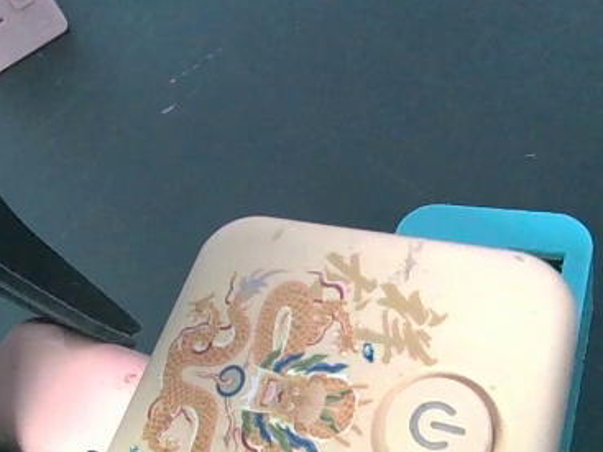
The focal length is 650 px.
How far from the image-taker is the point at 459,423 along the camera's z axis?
0.071 metres

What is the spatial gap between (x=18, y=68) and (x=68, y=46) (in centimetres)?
3.1

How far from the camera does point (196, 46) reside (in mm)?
322

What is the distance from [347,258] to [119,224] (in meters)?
0.187

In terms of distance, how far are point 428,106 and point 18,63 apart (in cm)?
24.8

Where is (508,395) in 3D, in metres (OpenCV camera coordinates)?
(0.024, 0.019, 0.073)

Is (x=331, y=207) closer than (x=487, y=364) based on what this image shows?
No

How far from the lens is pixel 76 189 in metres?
0.282

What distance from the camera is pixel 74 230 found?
264mm

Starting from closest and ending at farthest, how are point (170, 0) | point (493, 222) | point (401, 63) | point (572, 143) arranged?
point (493, 222) → point (572, 143) → point (401, 63) → point (170, 0)

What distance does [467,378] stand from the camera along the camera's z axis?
0.246 feet

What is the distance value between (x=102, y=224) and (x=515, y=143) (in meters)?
0.160

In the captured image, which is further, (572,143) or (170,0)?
(170,0)

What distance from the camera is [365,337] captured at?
8.1 centimetres

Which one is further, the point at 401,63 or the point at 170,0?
the point at 170,0

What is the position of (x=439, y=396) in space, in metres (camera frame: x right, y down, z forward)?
(0.016, 0.020, 0.074)

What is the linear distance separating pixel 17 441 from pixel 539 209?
0.157 meters

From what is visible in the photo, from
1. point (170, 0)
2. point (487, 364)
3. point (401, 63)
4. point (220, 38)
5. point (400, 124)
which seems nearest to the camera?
point (487, 364)

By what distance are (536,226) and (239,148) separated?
14.1 centimetres

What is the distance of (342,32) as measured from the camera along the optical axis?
0.290 metres

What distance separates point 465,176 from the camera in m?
0.216

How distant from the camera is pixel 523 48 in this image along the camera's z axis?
0.811 ft

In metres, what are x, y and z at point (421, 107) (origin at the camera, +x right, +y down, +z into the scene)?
(0.045, -0.044, 0.245)
